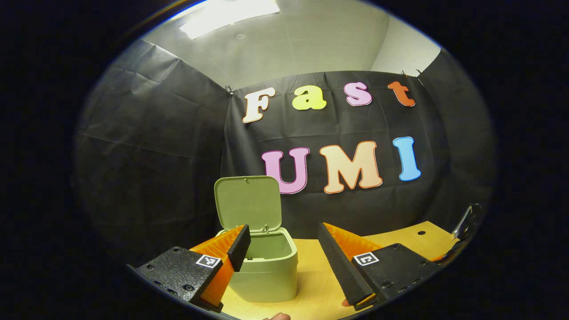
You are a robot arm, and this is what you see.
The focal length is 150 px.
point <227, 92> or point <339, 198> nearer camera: point <339, 198>
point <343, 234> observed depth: 0.108 m
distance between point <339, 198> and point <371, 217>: 0.244 m
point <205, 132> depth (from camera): 0.777 m
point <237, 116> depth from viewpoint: 0.974 m
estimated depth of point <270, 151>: 0.853 m
